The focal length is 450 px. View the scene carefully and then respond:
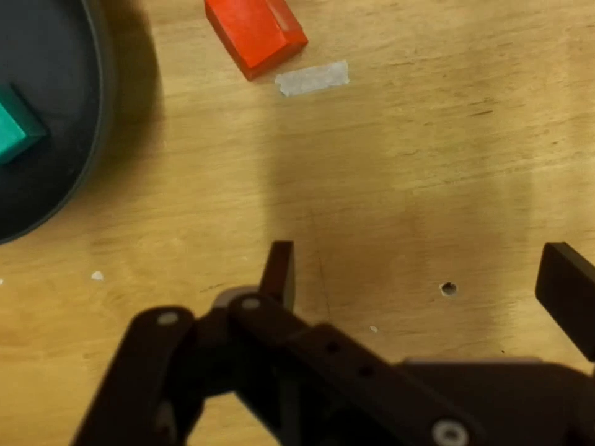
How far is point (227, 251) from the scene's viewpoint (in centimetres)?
30.1

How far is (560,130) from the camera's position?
0.263 meters

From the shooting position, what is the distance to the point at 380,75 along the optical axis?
10.50 inches

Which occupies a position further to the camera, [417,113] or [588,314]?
[417,113]

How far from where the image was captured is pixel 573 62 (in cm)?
25.4

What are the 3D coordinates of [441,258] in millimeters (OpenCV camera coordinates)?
(94, 23, 289)

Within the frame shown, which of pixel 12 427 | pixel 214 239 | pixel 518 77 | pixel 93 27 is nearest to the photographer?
pixel 93 27

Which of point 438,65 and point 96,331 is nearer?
point 438,65

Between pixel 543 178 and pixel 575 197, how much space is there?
24 mm

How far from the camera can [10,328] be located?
331 millimetres

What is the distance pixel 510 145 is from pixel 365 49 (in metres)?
0.105

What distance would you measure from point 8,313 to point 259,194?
0.193 meters

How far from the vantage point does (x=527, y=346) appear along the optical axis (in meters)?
0.298

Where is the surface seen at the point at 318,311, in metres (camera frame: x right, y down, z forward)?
(0.014, 0.059, 0.305)

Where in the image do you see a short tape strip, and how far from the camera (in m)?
(313, 78), 0.270 m

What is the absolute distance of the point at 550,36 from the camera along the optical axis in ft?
0.829

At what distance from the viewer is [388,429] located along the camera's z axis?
69 millimetres

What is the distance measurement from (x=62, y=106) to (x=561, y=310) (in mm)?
282

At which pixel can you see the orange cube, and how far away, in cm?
(257, 31), 23.8 cm
